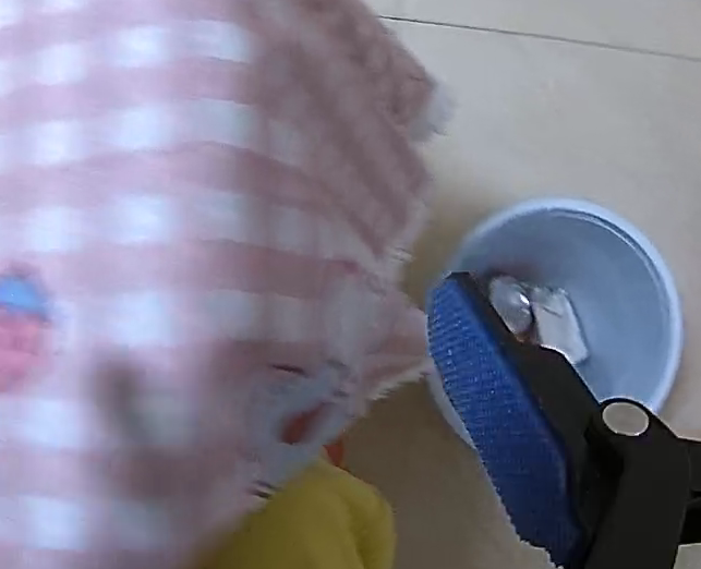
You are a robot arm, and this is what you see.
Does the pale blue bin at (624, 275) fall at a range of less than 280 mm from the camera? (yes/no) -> No
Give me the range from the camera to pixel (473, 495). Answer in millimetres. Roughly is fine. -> 814
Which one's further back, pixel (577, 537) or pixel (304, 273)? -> pixel (304, 273)
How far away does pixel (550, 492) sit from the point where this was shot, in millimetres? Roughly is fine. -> 83
